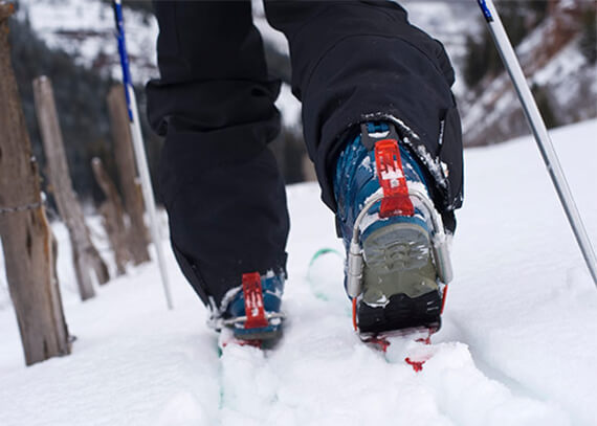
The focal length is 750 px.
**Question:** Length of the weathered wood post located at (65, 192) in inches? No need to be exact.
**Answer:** 39 inches.

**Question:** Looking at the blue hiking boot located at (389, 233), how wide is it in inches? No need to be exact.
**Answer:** 5 inches.

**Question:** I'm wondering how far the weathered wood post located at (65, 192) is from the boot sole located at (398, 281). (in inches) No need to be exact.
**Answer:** 106 inches.

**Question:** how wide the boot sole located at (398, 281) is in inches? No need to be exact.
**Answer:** 4 inches.

